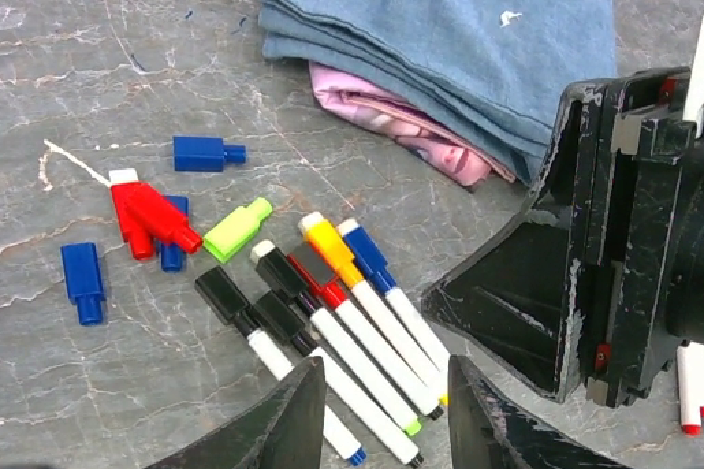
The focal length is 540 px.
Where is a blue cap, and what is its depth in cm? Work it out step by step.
Position in the image: (82, 279)
Opposite edges: (77, 244), (91, 325)
Span in pixels = sqrt((91 - 77)^2 + (325 - 244)^2) = 82 px
Physical span: about 3.4 cm
Depth = focal length * physical span / span in pixels = 540 * 3.4 / 82 = 22.4 cm
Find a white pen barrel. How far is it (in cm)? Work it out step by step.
Position in the image: (332, 331)
Opposite edges: (316, 312), (415, 429)
Span in pixels = sqrt((415 - 316)^2 + (429 - 312)^2) = 153 px
Physical span: about 7.0 cm
Depth = focal length * physical span / span in pixels = 540 * 7.0 / 153 = 24.7 cm
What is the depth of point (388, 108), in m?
0.287
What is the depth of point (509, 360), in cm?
19.7
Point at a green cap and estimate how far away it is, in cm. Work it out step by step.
Position in the image: (241, 224)
Opposite edges: (211, 252), (267, 202)
Span in pixels = sqrt((267 - 211)^2 + (252 - 202)^2) = 75 px
Physical span: about 3.5 cm
Depth = focal length * physical span / span in pixels = 540 * 3.5 / 75 = 25.2 cm
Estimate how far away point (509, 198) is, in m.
0.318
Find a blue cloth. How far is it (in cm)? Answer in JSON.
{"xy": [423, 34], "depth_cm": 28.4}
